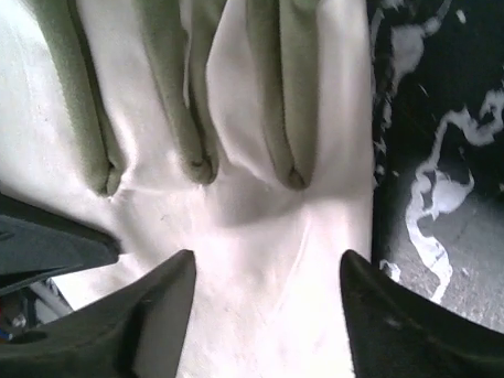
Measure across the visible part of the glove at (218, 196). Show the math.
True span ≈ 13.2 cm
Edges: (9, 196), (371, 196)
Span in pixels = 371 - 9 = 362 px
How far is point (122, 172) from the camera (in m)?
0.144
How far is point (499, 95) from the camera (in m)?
0.159
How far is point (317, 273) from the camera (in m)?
0.187
